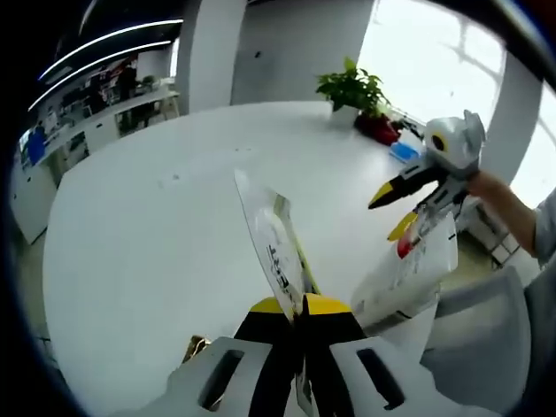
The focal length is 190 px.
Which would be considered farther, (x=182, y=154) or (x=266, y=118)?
(x=266, y=118)

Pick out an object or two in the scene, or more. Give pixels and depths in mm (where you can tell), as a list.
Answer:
- table (152, 226): 287 mm
- flat packet (274, 243)

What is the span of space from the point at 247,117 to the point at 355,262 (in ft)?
2.56

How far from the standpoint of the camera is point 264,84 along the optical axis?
2.35 m

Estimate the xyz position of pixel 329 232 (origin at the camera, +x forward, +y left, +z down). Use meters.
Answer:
(0.322, -0.091, 0.042)

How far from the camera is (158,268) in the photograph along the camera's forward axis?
23.2cm

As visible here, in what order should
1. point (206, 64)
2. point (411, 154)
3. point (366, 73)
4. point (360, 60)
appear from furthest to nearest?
point (206, 64) → point (360, 60) → point (366, 73) → point (411, 154)

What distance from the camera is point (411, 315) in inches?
5.10

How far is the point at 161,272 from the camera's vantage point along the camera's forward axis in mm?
228

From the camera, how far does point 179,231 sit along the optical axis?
287mm

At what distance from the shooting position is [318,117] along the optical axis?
0.95 meters

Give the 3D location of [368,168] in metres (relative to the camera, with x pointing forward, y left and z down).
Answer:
(0.543, -0.288, -0.130)

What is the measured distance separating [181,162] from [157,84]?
3840 mm

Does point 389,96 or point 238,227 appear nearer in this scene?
point 238,227

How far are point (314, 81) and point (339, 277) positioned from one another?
250.4 centimetres

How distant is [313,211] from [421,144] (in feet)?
2.11

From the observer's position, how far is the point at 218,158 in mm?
475

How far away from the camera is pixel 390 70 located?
139.8 cm
